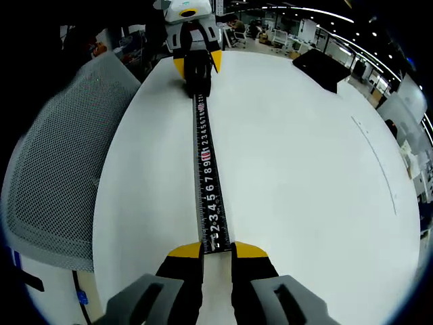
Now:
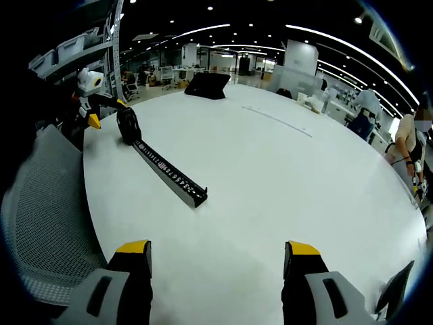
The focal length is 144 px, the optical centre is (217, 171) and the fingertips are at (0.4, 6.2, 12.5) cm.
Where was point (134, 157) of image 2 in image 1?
[186, 114]
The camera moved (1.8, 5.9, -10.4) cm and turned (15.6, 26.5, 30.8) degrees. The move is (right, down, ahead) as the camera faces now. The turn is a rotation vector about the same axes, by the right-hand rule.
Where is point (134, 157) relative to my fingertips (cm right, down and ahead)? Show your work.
Match in image 1: (186, 114)
Lens distortion: too large to triangulate
Depth ≈ 26.9 cm
Right of the camera ≈ -17.9 cm
Down from the camera ≈ -3.1 cm
Offset = (right, down, depth) − fingertips = (-17.9, -3.1, 26.9) − (0.4, 6.2, 12.5) = (-18.3, -9.3, 14.4) cm
Between the fingers? no
